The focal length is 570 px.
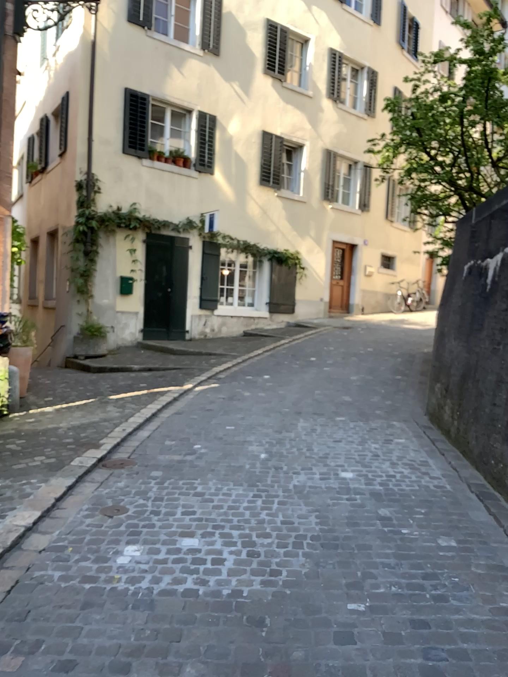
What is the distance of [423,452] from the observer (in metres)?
4.76

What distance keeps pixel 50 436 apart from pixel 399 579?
10.9ft

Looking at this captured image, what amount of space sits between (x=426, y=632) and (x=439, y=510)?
52.4 inches

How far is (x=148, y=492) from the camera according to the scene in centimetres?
378

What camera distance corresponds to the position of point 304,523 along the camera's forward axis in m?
3.31

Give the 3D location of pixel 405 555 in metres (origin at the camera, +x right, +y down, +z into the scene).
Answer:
(0.77, 1.13, 2.94)

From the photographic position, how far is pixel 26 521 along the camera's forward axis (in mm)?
3178

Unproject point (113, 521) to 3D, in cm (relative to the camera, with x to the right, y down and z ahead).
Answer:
(-82, 107, 330)

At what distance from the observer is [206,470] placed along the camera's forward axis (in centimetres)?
425

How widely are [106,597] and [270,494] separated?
4.85 feet

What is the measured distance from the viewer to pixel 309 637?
7.38ft

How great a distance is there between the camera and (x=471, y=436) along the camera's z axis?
181 inches

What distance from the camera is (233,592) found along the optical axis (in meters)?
2.56

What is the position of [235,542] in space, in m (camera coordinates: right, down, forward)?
(-0.11, 1.11, 3.05)

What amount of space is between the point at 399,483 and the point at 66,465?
2.43 m

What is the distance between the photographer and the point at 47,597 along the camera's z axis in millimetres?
2504
